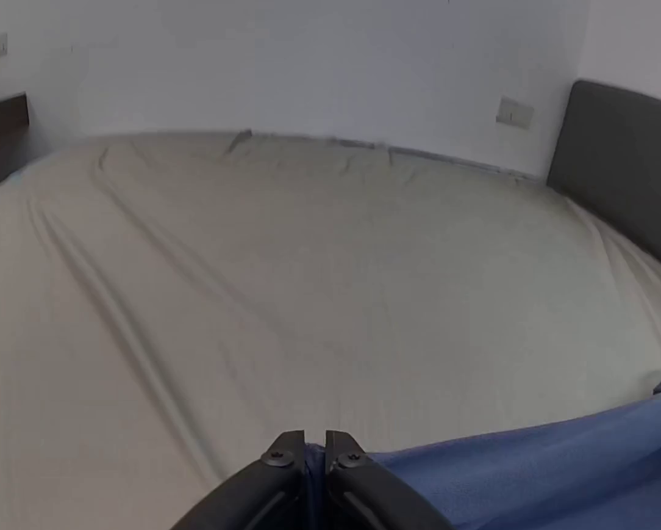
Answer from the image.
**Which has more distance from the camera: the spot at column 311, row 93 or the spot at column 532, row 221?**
Between the spot at column 532, row 221 and the spot at column 311, row 93, the one lying at greater depth is the spot at column 311, row 93.

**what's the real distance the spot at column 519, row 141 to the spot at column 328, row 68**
The estimated distance from the spot at column 328, row 68 to the spot at column 519, row 141 is 0.843 metres.

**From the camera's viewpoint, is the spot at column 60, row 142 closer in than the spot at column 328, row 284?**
no

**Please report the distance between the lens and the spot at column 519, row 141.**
The depth of the spot at column 519, row 141 is 1.290 metres.

